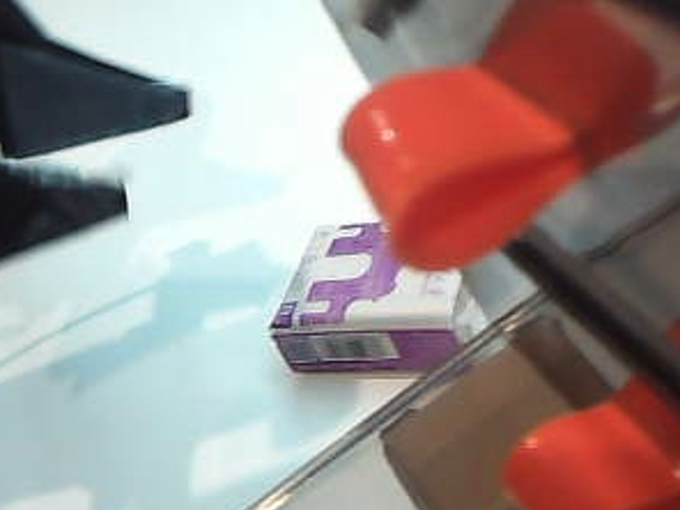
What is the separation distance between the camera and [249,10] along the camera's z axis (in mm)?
630

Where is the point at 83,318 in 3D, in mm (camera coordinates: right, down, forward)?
(-114, 28, 480)

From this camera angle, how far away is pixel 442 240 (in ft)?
0.269

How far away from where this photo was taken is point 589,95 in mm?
74

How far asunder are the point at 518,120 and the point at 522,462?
5.2 centimetres

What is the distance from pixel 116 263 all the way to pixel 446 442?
1.005 feet

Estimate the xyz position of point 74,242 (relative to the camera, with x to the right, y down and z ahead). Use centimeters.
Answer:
(-13.0, -0.6, 52.8)

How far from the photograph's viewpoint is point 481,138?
0.266 ft

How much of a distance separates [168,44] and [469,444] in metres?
0.473

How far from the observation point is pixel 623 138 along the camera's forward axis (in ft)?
0.241

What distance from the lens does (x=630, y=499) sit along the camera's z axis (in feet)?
0.363

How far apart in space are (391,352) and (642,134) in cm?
30.0

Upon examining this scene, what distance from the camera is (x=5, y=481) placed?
0.425 metres

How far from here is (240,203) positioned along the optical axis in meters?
0.493

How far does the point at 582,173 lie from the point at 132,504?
1.090ft

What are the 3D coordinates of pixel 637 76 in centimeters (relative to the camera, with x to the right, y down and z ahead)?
(1.9, -1.1, 6.6)

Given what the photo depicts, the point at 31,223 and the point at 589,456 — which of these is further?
the point at 31,223

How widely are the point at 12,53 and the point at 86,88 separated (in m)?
0.028

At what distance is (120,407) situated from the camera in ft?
1.400
